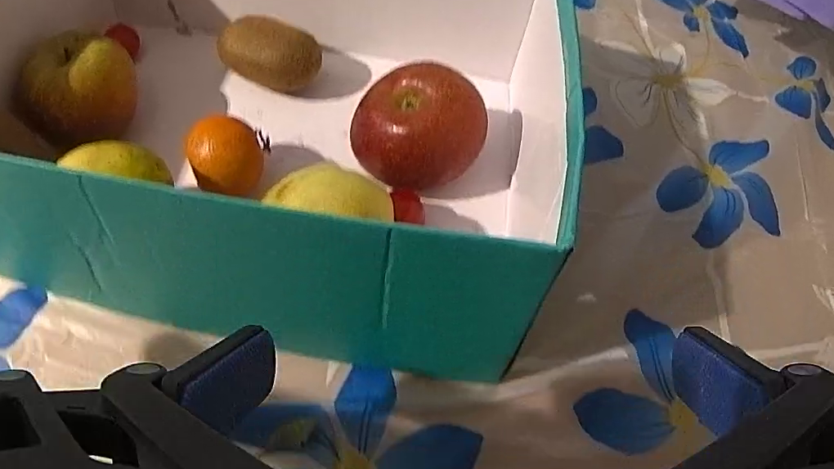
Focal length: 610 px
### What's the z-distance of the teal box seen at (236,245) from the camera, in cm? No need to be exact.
around 18 centimeters

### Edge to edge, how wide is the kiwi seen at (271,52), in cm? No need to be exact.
around 4 centimeters

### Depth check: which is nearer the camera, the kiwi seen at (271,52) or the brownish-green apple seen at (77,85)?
the brownish-green apple

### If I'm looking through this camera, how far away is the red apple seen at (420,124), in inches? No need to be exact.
around 11 inches

